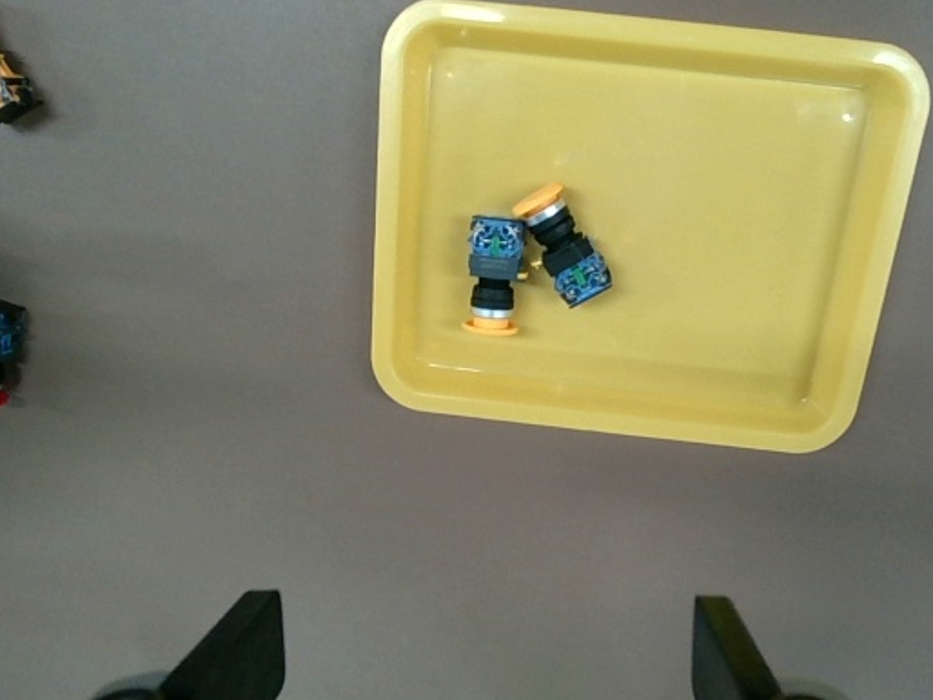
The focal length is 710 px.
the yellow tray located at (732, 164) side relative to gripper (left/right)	right
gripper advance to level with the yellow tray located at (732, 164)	32 centimetres
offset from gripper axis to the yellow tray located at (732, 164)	14 centimetres right, then 15 centimetres up
